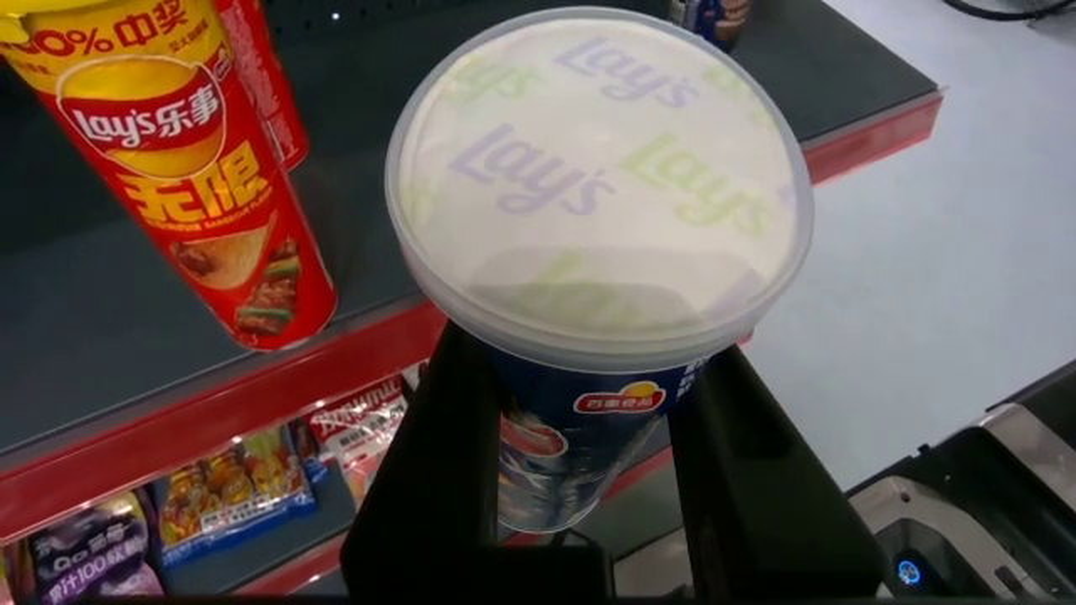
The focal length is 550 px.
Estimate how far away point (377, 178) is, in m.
0.390
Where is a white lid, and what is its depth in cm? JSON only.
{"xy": [599, 184], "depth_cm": 8.2}
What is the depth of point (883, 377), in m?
1.420
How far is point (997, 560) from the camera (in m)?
0.411
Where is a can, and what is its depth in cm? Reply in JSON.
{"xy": [125, 61], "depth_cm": 16.3}
